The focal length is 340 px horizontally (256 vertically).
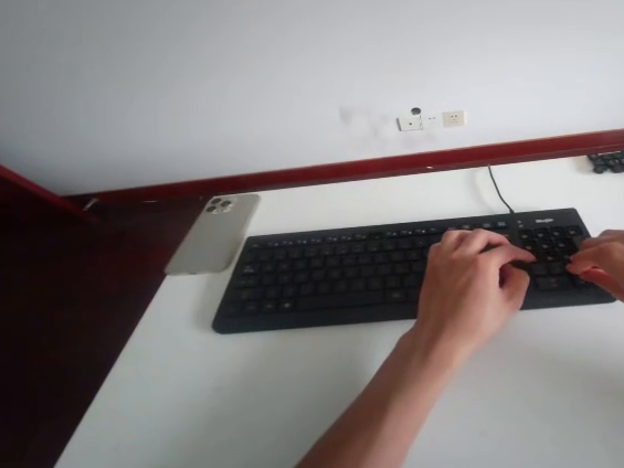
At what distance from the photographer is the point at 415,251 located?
0.40 m

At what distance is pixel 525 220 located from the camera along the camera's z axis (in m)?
0.37

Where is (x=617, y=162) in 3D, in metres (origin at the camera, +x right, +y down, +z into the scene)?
(0.429, -0.122, 0.375)

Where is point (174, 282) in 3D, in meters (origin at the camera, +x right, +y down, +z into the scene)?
(-0.156, 0.072, 0.532)

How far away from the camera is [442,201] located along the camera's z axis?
17.73 inches

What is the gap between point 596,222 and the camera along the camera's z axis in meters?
0.34

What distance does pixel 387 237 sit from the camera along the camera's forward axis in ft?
1.41

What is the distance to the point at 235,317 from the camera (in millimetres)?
448

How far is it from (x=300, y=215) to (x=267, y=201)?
8.2cm

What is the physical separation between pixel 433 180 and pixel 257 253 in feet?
0.89

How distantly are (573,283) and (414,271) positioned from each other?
168mm

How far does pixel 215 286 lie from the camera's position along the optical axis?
0.50m

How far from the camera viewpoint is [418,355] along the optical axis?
0.943ft

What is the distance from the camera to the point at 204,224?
0.59 metres

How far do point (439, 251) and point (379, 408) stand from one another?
0.537ft

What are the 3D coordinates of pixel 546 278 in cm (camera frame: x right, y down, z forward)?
(23.7, 6.9, 32.2)
